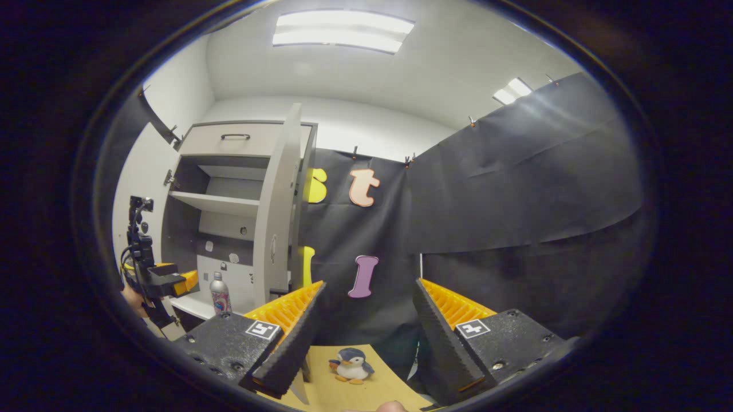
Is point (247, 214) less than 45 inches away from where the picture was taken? yes
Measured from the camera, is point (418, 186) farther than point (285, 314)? yes
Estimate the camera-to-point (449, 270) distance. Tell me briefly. 30.3 inches or so.
